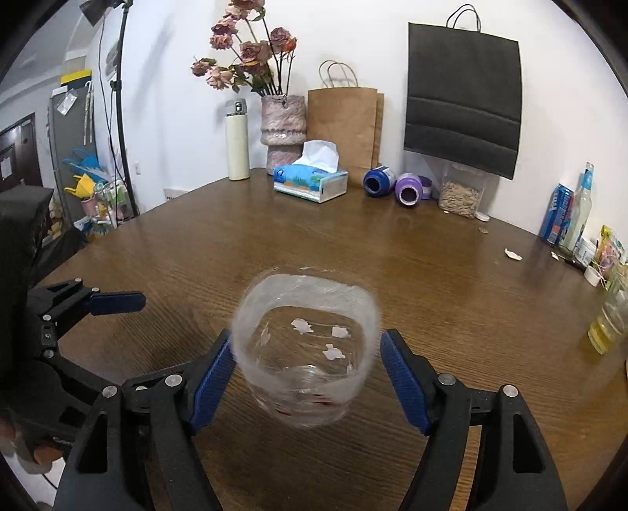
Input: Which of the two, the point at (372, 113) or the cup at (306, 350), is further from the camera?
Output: The point at (372, 113).
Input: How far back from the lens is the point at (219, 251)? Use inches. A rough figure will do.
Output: ~13 in.
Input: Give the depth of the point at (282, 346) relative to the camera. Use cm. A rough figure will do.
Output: ~20 cm.
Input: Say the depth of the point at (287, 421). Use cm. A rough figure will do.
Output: ~14 cm.
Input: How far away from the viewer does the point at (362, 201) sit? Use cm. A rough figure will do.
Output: ~50 cm.
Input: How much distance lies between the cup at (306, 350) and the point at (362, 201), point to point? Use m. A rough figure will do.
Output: ~0.39 m.
